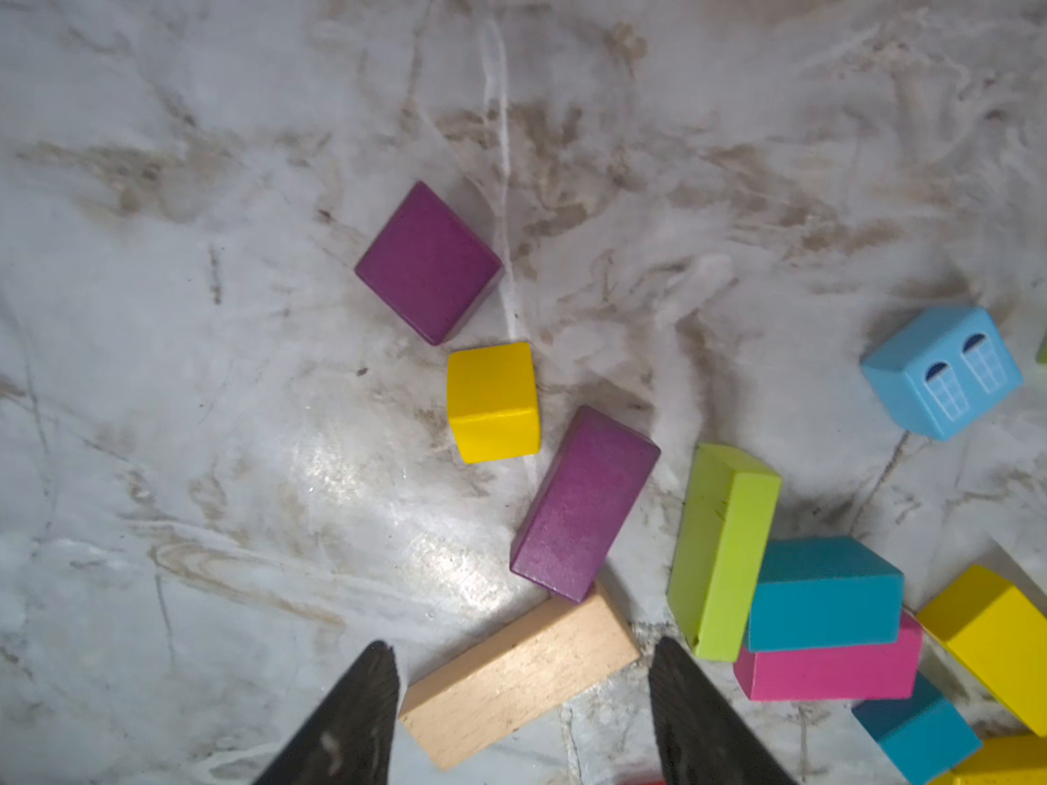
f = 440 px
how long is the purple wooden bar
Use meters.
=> 0.060 meters
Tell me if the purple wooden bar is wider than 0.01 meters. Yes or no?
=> yes
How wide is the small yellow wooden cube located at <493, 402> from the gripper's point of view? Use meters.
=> 0.029 meters
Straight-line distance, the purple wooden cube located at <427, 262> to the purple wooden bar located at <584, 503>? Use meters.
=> 0.086 meters
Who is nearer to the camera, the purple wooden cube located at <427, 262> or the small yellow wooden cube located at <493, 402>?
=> the purple wooden cube
